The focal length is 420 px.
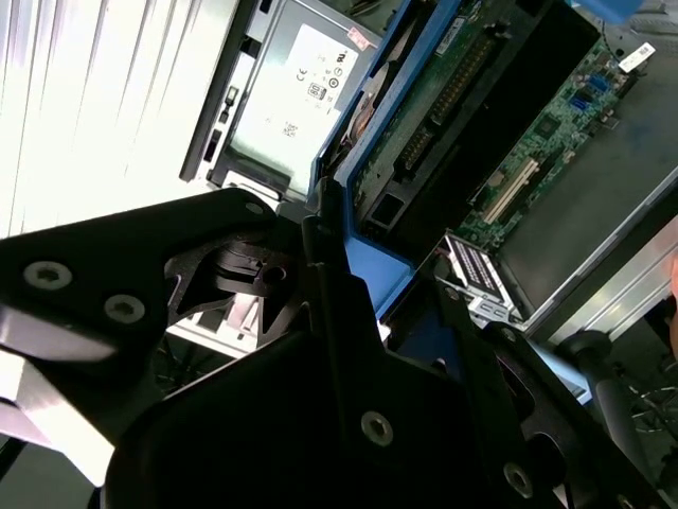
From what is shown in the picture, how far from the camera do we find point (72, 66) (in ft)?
1.444

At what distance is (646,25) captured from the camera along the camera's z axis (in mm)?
362

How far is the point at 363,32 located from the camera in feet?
0.912

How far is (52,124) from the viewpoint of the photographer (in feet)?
1.551

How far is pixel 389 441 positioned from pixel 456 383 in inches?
1.06

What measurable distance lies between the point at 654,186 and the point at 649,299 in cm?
33.8

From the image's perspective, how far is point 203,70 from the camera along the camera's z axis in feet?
1.447

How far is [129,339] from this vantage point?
0.217ft

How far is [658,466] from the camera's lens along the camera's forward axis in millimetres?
1689

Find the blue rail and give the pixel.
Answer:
(367, 278)

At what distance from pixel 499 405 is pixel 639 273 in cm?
60.6

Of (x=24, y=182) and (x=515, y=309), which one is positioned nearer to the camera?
(x=515, y=309)

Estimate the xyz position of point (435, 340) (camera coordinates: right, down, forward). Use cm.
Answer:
(2.6, 2.3, 10.9)

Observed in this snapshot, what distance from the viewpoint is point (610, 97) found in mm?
427

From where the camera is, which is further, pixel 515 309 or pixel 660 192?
pixel 515 309

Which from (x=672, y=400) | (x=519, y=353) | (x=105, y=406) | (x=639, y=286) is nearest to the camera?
(x=105, y=406)

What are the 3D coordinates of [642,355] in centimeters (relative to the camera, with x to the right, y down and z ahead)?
(122.2, 41.5, 166.1)

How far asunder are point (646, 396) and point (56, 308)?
220.4 centimetres
